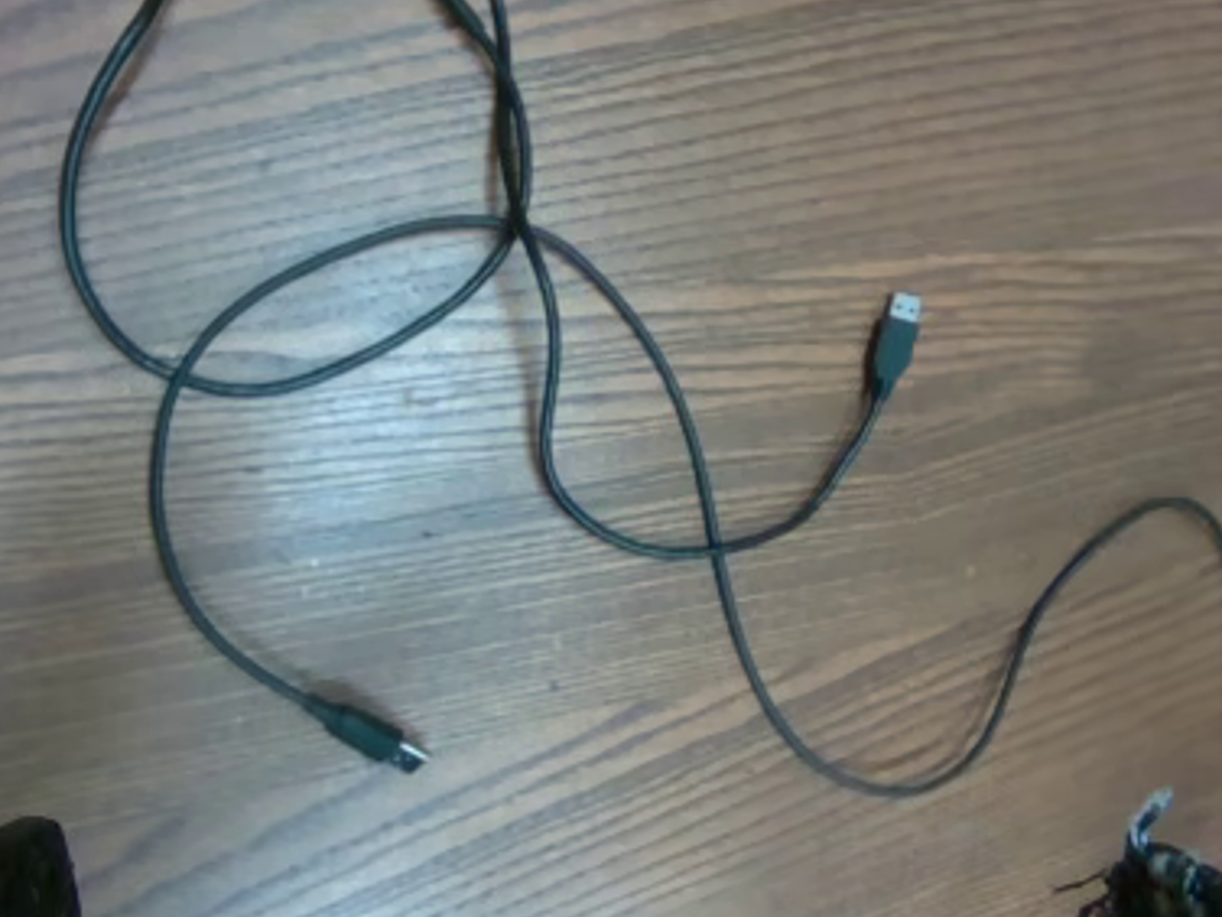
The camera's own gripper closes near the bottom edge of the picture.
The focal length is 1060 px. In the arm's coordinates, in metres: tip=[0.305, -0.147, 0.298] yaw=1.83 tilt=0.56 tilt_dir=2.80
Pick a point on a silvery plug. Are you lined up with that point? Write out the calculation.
Silvery plug: pixel (895, 330)
Spot straight below the gripper: (316, 598)
Error right in the picture ≈ 0.238 m
Error up in the picture ≈ 0.113 m
Picture right, in the arm's axes = (cos(yaw), sin(yaw)) = (cos(1.83), sin(1.83)) = (-0.256, 0.967)
Picture up, in the arm's axes = (-sin(yaw), cos(yaw)) = (-0.967, -0.256)
Move = error right × picture right + error up × picture up = 0.238 × (-0.256, 0.967) + 0.113 × (-0.967, -0.256) = (-0.170, 0.201) m
New position = tip + move = (0.305, -0.147) + (-0.170, 0.201) = (0.135, 0.054) m
Distance to move = √((-0.170)² + 0.201²) = 0.263 m
Lined up (within 0.02 m)? 0.263 ≥ 0.02, so no
